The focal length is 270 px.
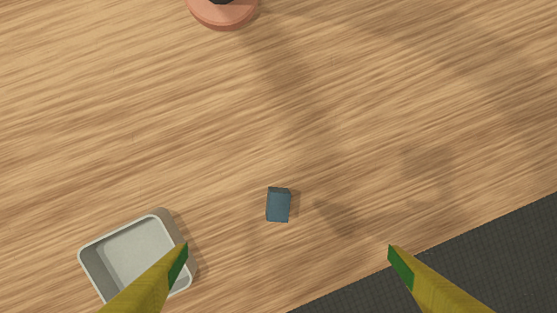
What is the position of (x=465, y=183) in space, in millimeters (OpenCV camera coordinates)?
(262, 37, 383)

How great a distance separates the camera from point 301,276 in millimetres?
370

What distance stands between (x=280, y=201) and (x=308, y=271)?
120 mm

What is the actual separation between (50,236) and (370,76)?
1.472ft

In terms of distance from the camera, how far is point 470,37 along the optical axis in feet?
1.21

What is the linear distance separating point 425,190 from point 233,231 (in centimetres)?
26.7

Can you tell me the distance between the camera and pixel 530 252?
3.632 ft

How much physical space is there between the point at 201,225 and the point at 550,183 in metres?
0.50

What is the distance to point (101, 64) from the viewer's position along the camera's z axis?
1.066ft

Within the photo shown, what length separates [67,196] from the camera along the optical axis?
13.08 inches

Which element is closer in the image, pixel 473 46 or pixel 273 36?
pixel 273 36

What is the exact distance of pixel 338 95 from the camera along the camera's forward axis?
0.36 m

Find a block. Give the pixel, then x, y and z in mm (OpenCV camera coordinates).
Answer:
(278, 204), at (-1, 57, 323)

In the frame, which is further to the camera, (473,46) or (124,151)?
(473,46)

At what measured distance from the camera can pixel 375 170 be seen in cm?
36.9

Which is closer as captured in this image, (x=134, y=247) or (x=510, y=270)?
(x=134, y=247)

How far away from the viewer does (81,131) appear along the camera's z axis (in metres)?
0.33

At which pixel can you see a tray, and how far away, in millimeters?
(133,253), 342 millimeters

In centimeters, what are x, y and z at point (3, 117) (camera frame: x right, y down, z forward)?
(-32.1, -4.5, 31.9)
